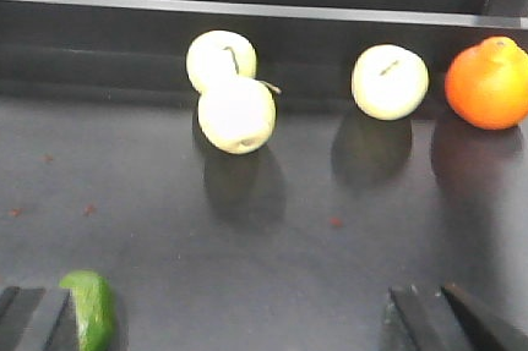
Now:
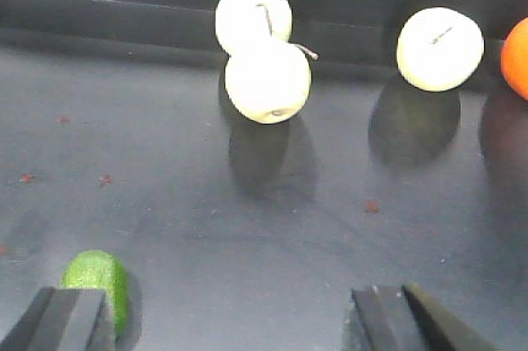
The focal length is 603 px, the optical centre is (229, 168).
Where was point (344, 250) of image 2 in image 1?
[313, 262]
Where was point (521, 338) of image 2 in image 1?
hidden
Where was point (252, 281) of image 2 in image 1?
[230, 294]
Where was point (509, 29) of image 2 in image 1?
[450, 62]
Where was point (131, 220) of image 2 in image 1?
[115, 245]
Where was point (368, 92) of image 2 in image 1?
[328, 122]
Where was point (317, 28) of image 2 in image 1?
[280, 68]
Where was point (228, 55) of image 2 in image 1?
[199, 94]
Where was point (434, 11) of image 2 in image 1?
[382, 48]
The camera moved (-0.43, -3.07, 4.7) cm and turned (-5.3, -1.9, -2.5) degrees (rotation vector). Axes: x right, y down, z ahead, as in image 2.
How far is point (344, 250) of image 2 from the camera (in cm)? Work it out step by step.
Same point in image 1: (313, 262)
Lens distortion: small
Corrected for the turn = (313, 262) rotated by (5.3, 1.9, 2.5) degrees = (330, 210)
Disparity in y = 210 - 250 = -40 px
Pixels from centre = 210 - 168 = 42 px
Depth = (focal length × move down - pixels from centre × move ahead) / disparity = (603 × (-3.07) - 42 × 4.7) / (-40) = (-1851.21 - 197.4) / (-40) = -2048.61 / (-40) = 51.2 cm
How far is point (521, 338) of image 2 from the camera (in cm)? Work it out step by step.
Same point in image 1: hidden, so can't triangulate
Depth ≈ 46.6 cm
